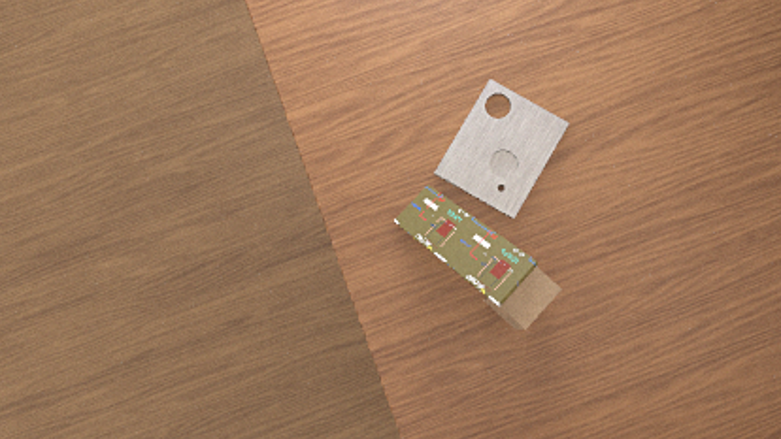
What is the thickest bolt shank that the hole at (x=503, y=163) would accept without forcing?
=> 3.9 cm
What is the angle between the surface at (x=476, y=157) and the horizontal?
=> 0 deg
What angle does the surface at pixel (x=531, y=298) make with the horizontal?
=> 0 deg
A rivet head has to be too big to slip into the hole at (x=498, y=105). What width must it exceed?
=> 3.6 cm
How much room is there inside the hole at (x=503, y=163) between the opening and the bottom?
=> 0.6 cm
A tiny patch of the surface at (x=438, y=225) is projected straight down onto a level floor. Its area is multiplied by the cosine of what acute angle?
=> 40 deg
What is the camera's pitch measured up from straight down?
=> 9 deg
